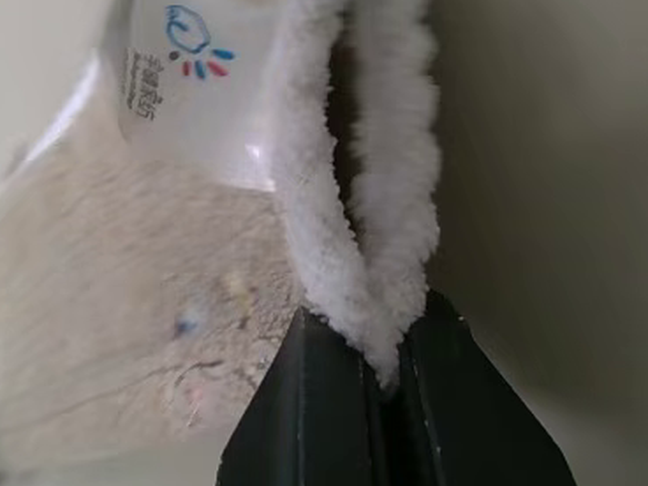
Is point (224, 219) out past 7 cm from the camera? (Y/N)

Y.

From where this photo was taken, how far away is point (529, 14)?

From the look of it, point (529, 14) is 8.8 cm from the camera.

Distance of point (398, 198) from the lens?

From where the picture was taken, point (398, 198) is about 8.2 cm away.

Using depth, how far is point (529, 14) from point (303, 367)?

In the real scene, point (529, 14) and point (303, 367) are separated by 5.3 cm, point to point.

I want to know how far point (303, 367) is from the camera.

From the viewpoint of this photo, point (303, 367) is 7.0 cm away.

